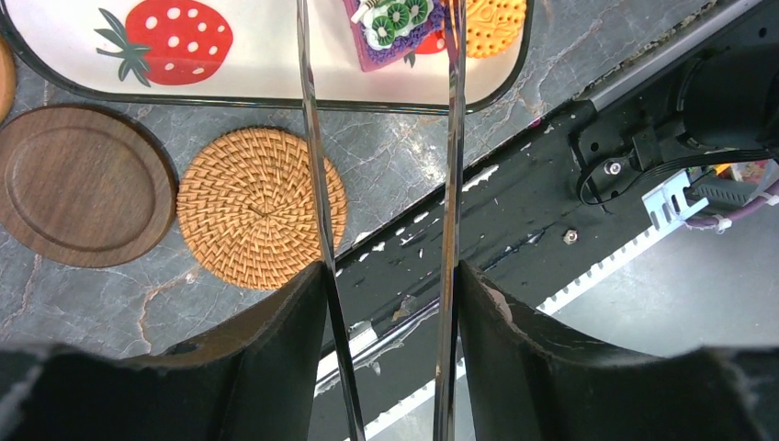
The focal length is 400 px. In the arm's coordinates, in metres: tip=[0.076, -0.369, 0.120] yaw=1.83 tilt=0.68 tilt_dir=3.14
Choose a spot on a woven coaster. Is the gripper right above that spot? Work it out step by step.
Woven coaster: at (247, 220)
Where the gripper would land: (356, 212)
Error right in the picture ≈ -0.065 m
Error up in the picture ≈ 0.000 m
Picture right, in the arm's axes = (cos(yaw), sin(yaw)) = (cos(1.83), sin(1.83)) = (-0.256, 0.967)
Picture up, in the arm's axes = (-sin(yaw), cos(yaw)) = (-0.967, -0.256)
Move = error right * picture right + error up * picture up = -0.065 * (-0.256, 0.967) + 0.000 * (-0.967, -0.256) = (0.017, -0.063) m
New position = tip + move = (0.076, -0.369) + (0.017, -0.063) = (0.093, -0.432) m
Length of the move = sqrt(0.017^2 + (-0.063)^2) = 0.065 m
Lined up (within 0.02 m)? 0.065 >= 0.02, so no
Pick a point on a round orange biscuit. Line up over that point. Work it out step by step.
Round orange biscuit: at (485, 41)
Where the gripper would land: (356, 212)
Error right in the picture ≈ 0.072 m
Error up in the picture ≈ 0.099 m
Picture right, in the arm's axes = (cos(yaw), sin(yaw)) = (cos(1.83), sin(1.83)) = (-0.256, 0.967)
Picture up, in the arm's axes = (-sin(yaw), cos(yaw)) = (-0.967, -0.256)
Move = error right * picture right + error up * picture up = 0.072 * (-0.256, 0.967) + 0.099 * (-0.967, -0.256) = (-0.114, 0.044) m
New position = tip + move = (0.076, -0.369) + (-0.114, 0.044) = (-0.038, -0.325) m
Length of the move = sqrt((-0.114)^2 + 0.044^2) = 0.122 m
Lined up to begin with (within 0.02 m)? 0.122 >= 0.02, so no
